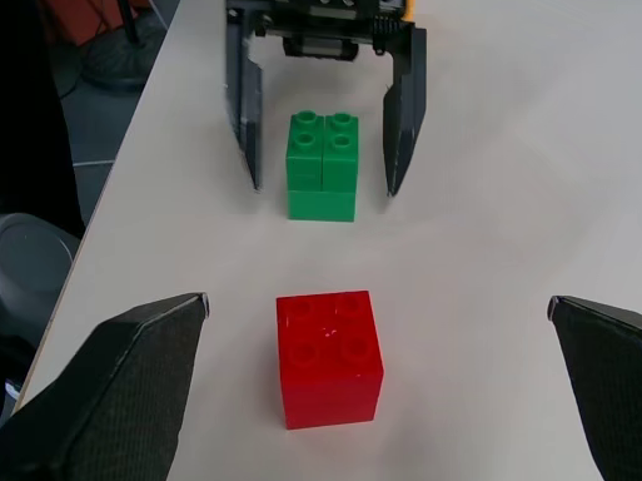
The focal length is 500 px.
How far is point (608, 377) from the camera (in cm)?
8.0
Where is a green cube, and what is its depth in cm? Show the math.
Position in the image: (307, 133)
Edges: (305, 110), (305, 189)
Span in pixels = 189 - 110 = 79 px
Real span ~ 3.5 cm
Depth = focal length * real span / span in pixels = 500 * 3.5 / 79 = 22.2 cm
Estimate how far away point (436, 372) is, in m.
0.181
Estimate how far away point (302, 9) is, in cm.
20.7
